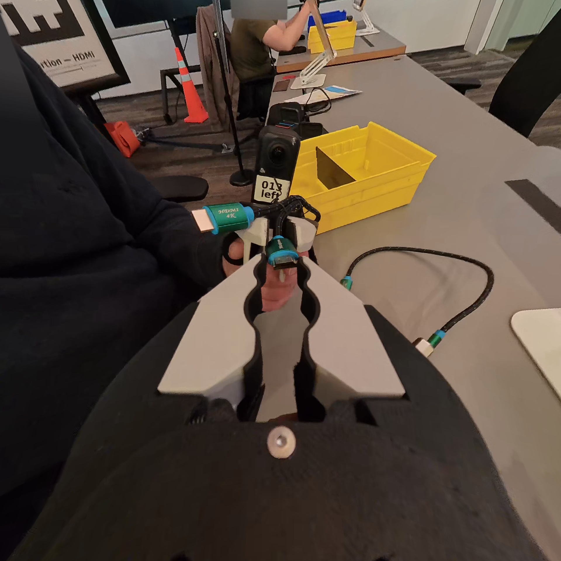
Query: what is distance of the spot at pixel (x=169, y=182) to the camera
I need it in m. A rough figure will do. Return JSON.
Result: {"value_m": 0.53}
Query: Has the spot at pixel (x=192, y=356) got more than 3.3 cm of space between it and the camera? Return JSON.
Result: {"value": true}
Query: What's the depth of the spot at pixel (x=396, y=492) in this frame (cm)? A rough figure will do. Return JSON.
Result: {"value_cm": 4}
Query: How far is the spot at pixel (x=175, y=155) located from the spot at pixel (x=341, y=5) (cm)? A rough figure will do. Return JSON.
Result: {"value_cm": 352}
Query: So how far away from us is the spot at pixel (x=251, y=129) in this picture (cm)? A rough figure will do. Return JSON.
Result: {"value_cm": 271}
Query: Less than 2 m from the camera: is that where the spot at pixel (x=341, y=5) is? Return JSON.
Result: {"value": false}
